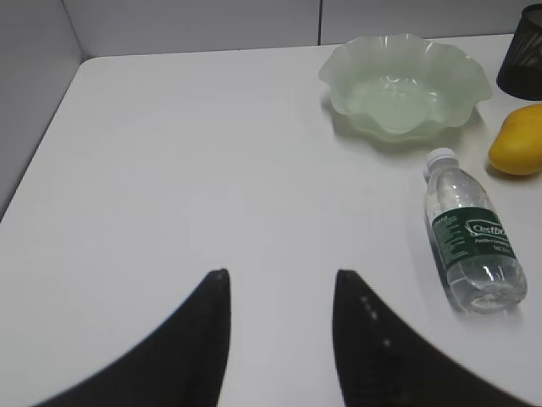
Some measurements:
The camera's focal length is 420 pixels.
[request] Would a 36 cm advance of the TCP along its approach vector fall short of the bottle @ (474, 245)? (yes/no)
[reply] no
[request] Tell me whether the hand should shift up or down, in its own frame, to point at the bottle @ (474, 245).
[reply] down
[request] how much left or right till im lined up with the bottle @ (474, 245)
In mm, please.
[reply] 171 mm right
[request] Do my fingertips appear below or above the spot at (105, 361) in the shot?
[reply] above
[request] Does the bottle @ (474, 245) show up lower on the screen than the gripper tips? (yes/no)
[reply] no
